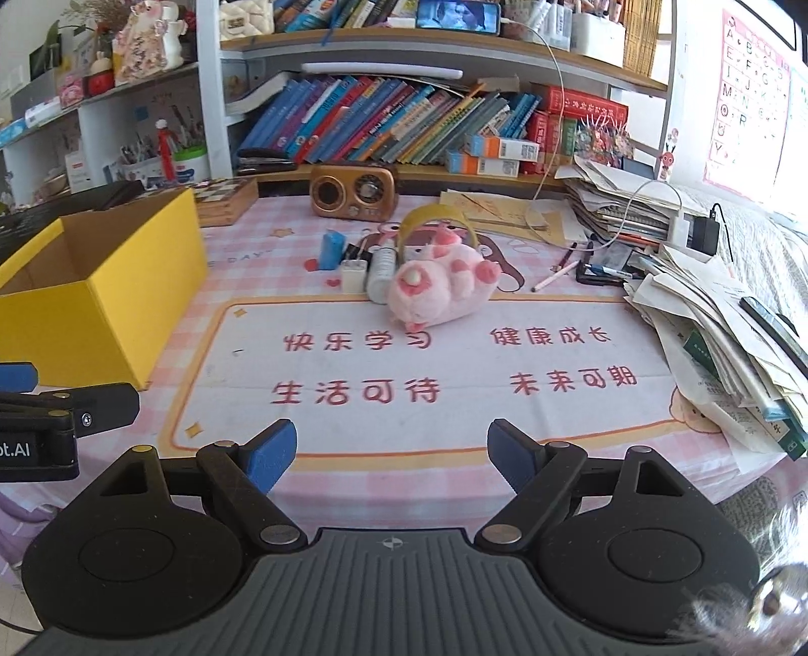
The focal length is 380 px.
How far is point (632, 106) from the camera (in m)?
0.67
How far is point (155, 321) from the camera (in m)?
0.31
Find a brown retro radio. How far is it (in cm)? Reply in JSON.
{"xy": [352, 191], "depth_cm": 53.0}
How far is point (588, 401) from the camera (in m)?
0.28
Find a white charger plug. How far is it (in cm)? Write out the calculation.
Position in the image: (354, 275)
Edge pixels: (353, 260), (353, 293)
Apparent size = 293 - 260 = 33 px
Real size ≈ 3.6 cm
Depth = focal length * real size / apparent size = 380 * 3.6 / 33 = 41.5 cm
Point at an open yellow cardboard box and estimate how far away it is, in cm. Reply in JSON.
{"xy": [101, 298], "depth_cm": 22.1}
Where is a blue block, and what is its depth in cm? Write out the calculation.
Position in the image: (331, 250)
Edge pixels: (329, 270), (336, 231)
Apparent size = sqrt((336 - 329)^2 + (270 - 231)^2) = 40 px
Real size ≈ 4.7 cm
Depth = focal length * real size / apparent size = 380 * 4.7 / 40 = 44.6 cm
